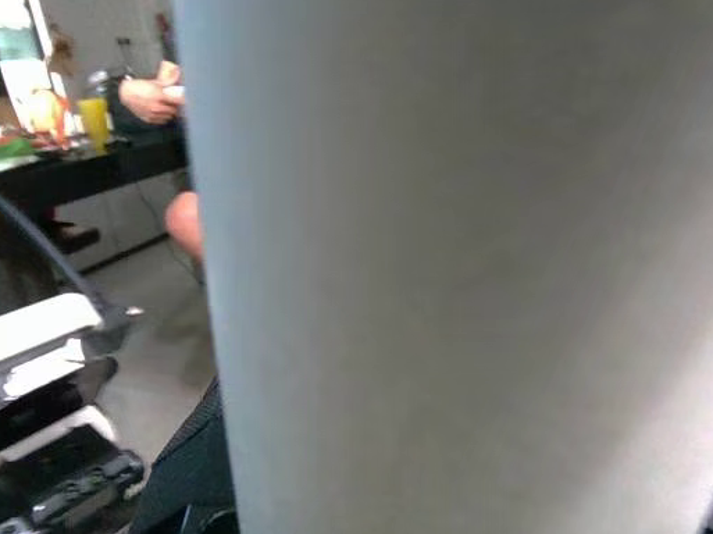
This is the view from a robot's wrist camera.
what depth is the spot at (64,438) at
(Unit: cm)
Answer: 21.1
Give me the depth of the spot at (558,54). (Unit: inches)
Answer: 1.4
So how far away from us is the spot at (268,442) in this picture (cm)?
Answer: 5.4
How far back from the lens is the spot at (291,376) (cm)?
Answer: 4.9
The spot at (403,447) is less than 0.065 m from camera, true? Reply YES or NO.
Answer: YES
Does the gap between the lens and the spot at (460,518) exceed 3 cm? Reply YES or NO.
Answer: YES
